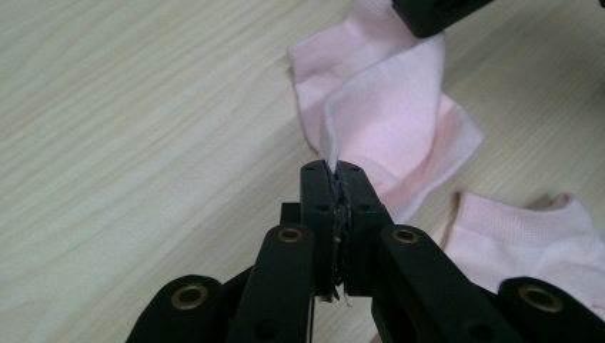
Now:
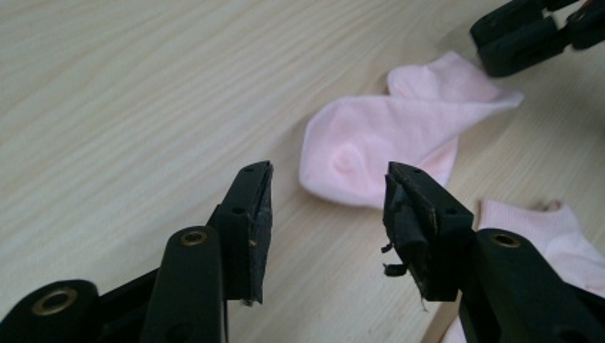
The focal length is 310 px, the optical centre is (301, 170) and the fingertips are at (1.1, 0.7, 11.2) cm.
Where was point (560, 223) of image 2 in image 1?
[563, 224]
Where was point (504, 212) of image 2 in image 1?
[486, 209]
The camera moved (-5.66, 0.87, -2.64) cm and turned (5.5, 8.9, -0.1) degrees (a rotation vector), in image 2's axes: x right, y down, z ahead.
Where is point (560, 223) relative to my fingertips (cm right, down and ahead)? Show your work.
In image 1: (563, 224)
Lens distortion: small
With the camera's turn undone = (563, 224) rotated by (-5.5, -8.9, 0.1) degrees = (494, 248)
Shift in x = 494 − 560 = -66 px
Pixels from centre = 494 − 301 = 193 px
Depth = (focal length × move right − pixels from centre × move ahead) / shift = (310 × (-5.66) − 193 × (-2.64)) / (-66) = (-1754.6 − (-509.52)) / (-66) = -1245.08 / (-66) = 18.9 cm
Right of the camera ≈ 16.0 cm
Down from the camera ≈ 3.2 cm
From the fingertips = (right, down, depth) − fingertips = (16.0, 3.2, 18.9) − (1.1, 0.7, 11.2) = (14.9, 2.5, 7.7) cm
Between the fingers? no
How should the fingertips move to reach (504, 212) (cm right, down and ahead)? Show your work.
In image 1: (486, 209)
Lens distortion: small
With the camera's turn undone = (486, 209) rotated by (-5.5, -8.9, 0.1) degrees = (428, 236)
Shift in x = 428 − 504 = -76 px
Pixels from centre = 428 − 301 = 127 px
Depth = (focal length × move right − pixels from centre × move ahead) / shift = (310 × (-5.66) − 127 × (-2.64)) / (-76) = (-1754.6 − (-335.28)) / (-76) = -1419.32 / (-76) = 18.7 cm
Right of the camera ≈ 12.4 cm
Down from the camera ≈ 2.5 cm
From the fingertips = (right, down, depth) − fingertips = (12.4, 2.5, 18.7) − (1.1, 0.7, 11.2) = (11.3, 1.8, 7.5) cm
Between the fingers? no
